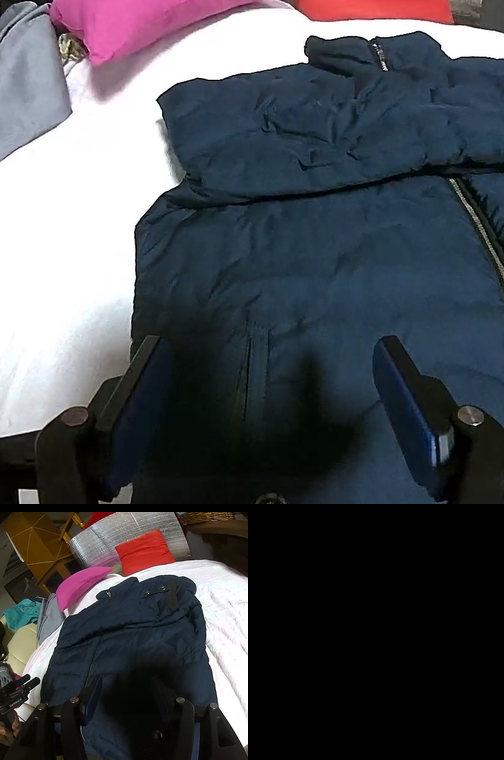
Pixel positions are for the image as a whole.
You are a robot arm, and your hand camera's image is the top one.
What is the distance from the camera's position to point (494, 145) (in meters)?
0.225

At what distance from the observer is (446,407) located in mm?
73

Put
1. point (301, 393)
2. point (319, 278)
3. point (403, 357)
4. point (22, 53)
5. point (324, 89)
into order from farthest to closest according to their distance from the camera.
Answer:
1. point (22, 53)
2. point (324, 89)
3. point (319, 278)
4. point (301, 393)
5. point (403, 357)

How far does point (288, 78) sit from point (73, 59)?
0.413 m

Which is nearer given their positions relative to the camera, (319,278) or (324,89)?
(319,278)

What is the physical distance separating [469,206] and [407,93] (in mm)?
104

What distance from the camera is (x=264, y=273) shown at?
225mm

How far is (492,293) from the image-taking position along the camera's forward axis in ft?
0.617

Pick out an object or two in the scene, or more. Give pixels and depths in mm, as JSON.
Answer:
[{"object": "slick navy jacket", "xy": [392, 224], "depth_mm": 234}]

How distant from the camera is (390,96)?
26.4 centimetres

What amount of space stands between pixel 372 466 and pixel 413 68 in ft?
1.064

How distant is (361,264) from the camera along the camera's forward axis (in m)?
0.215

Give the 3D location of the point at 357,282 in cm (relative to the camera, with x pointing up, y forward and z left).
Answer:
(-1.8, 20.7, -6.0)

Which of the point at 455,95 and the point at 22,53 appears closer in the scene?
the point at 455,95

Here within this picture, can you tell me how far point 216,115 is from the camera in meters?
0.306

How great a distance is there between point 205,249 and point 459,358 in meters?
0.169

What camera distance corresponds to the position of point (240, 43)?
53.0 cm

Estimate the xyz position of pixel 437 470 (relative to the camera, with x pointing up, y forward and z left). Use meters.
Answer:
(-0.046, 0.061, -0.038)
